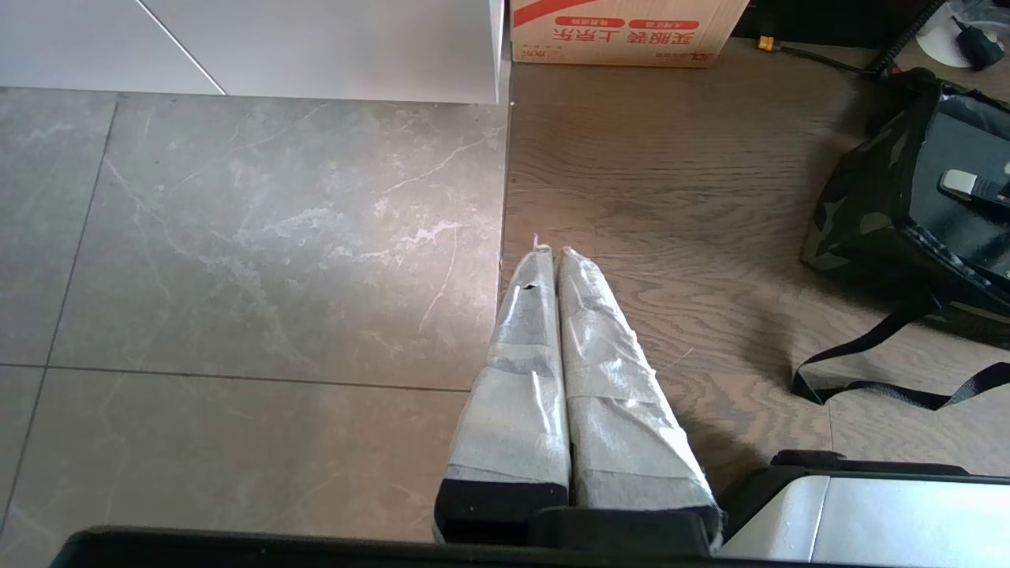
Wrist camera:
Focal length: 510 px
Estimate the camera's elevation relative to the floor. The lens's height over the floor is 67.3 cm.
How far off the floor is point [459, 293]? Measured up from the floor, point [459, 293] is at 0.0 cm.
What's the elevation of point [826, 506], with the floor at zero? Measured up from the floor, point [826, 506] is at 24.9 cm.
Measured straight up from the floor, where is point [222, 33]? Relative to the floor, the height of point [222, 33] is 22.2 cm.
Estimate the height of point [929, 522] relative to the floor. Measured up from the floor, point [929, 522] is at 25.1 cm.
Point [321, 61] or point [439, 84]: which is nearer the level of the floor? The one that's lower is point [439, 84].
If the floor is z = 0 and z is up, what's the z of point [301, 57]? Point [301, 57] is 18.6 cm above the floor.
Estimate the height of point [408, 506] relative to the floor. Measured up from the floor, point [408, 506] is at 0.0 cm.
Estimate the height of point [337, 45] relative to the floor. Measured up from the floor, point [337, 45] is at 20.6 cm.
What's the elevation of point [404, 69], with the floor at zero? Relative to the floor, the height of point [404, 69] is 16.9 cm.
